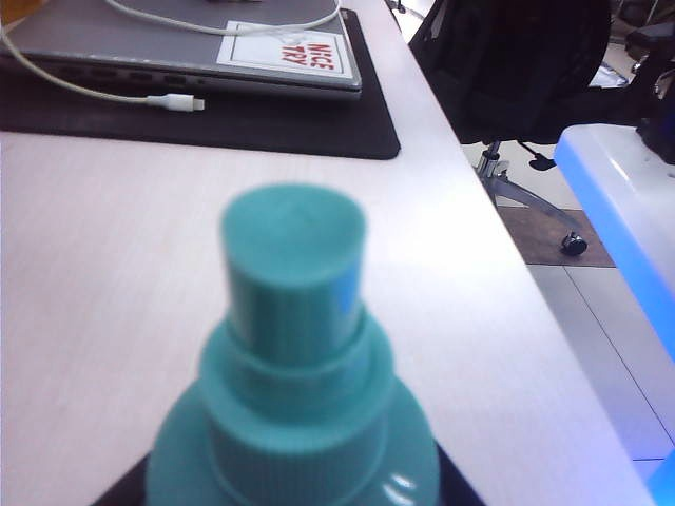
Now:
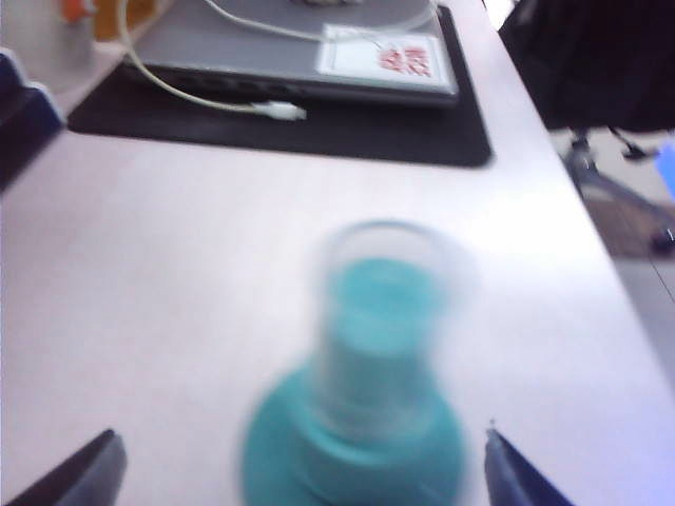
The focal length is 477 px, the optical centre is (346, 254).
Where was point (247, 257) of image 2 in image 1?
[135, 252]
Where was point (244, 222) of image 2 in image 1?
[133, 216]
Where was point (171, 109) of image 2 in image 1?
[53, 101]
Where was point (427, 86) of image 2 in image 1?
[331, 78]
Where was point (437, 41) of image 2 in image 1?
[341, 37]
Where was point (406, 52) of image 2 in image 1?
[309, 46]
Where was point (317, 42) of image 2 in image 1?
[218, 36]
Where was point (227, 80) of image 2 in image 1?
[116, 70]
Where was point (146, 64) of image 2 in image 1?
[24, 53]
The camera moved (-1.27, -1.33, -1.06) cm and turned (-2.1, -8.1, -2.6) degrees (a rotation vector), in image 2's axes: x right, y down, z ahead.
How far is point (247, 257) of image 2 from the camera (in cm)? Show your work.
In image 1: (135, 252)
Lens distortion: small
With the camera's turn undone = (135, 252) rotated by (2.1, 8.1, 2.6) degrees = (212, 227)
Parallax in x = 212 - 247 = -35 px
Pixels from centre = 212 - 346 = -134 px
Depth = (focal length · move right - pixels from centre · move ahead) / parallax = (477 · (-1.27) - (-134) · (-1.06)) / (-35) = (-605.79 - 142.04) / (-35) = -747.83 / (-35) = 21.4 cm
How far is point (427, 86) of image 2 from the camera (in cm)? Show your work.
In image 1: (331, 78)
Lens distortion: small
With the camera's turn undone = (331, 78) rotated by (2.1, 8.1, 2.6) degrees = (408, 58)
Parallax in y = 58 - 86 = -28 px
Pixels from centre = 58 - 254 = -196 px
Depth = (focal length · move down - pixels from centre · move ahead) / parallax = (477 · (-1.33) - (-196) · (-1.06)) / (-28) = (-634.41 - 207.76) / (-28) = -842.17 / (-28) = 30.1 cm
